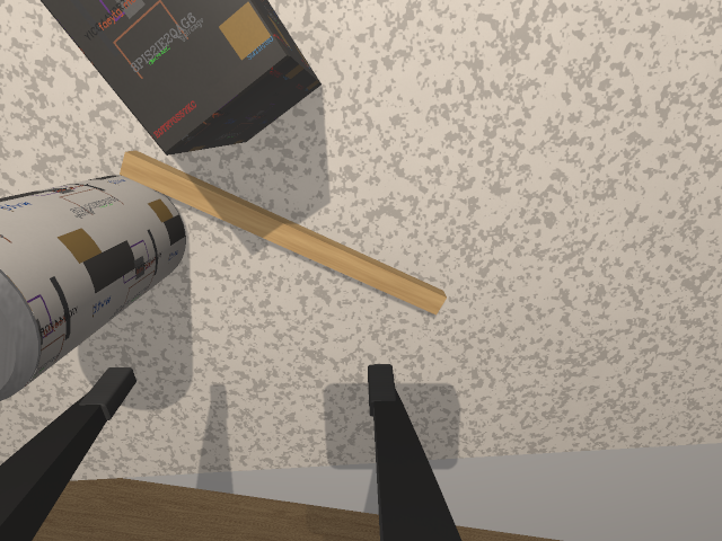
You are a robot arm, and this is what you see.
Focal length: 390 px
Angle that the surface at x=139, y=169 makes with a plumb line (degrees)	90 degrees
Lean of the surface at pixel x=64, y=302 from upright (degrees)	0 degrees
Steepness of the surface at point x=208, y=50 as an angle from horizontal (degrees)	0 degrees
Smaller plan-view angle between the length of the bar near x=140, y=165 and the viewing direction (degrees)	66 degrees
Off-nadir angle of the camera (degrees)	21 degrees
